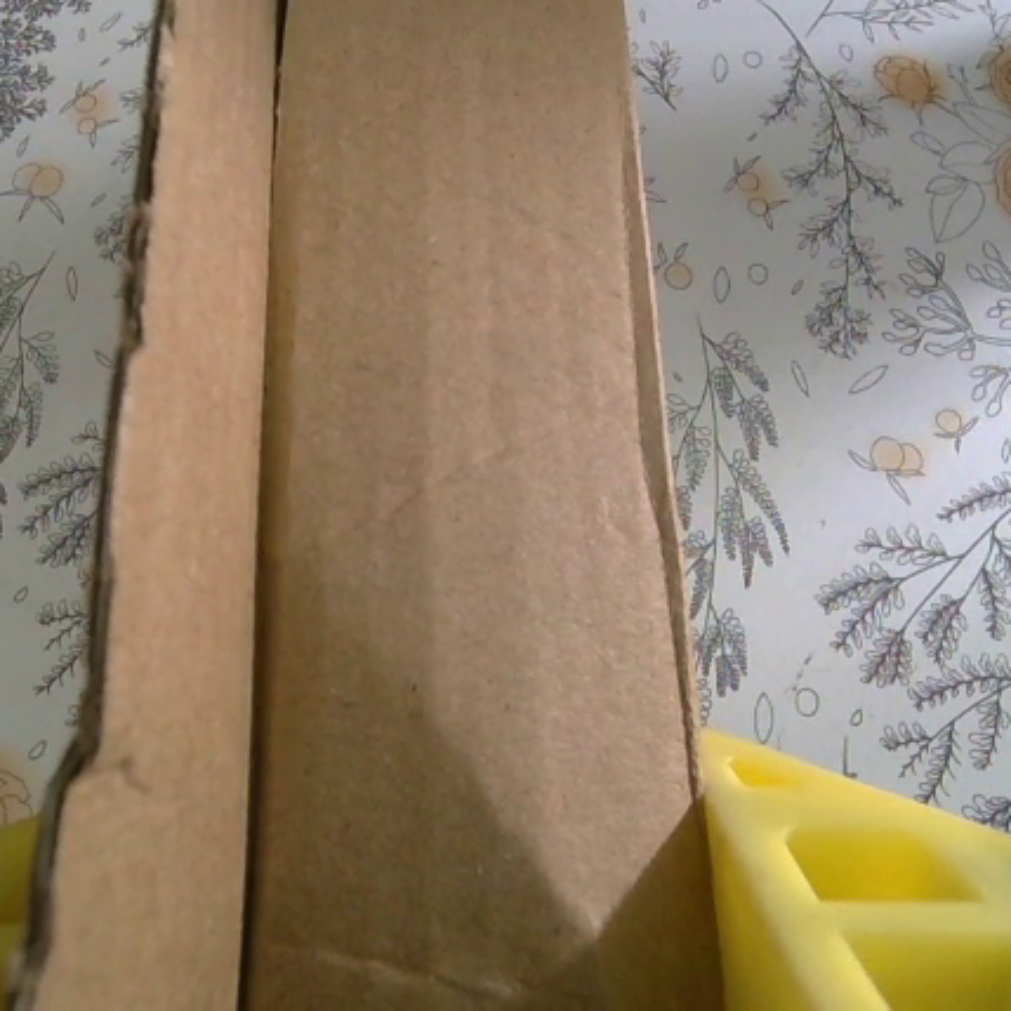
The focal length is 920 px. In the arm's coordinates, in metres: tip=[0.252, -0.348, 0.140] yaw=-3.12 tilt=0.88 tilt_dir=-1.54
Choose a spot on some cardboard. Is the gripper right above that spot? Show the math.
Cardboard: at (453, 470)
Where the gripper would land: (478, 782)
Gap right in the picture ≈ -0.002 m
Gap up in the picture ≈ 0.023 m
Picture right, in the arm's axes = (cos(yaw), sin(yaw)) = (cos(-3.12), sin(-3.12)) = (-1.000, -0.022)
Picture up, in the arm's axes = (-sin(yaw), cos(yaw)) = (0.022, -1.000)
Move = gap right * picture right + gap up * picture up = -0.002 * (-1.000, -0.022) + 0.023 * (0.022, -1.000) = (0.003, -0.023) m
Target = tip + move = (0.252, -0.348) + (0.003, -0.023) = (0.255, -0.371) m
Distance to move = sqrt(0.003^2 + (-0.023)^2) = 0.023 m
Lined up (within 0.02 m)? 0.023 >= 0.02, so no
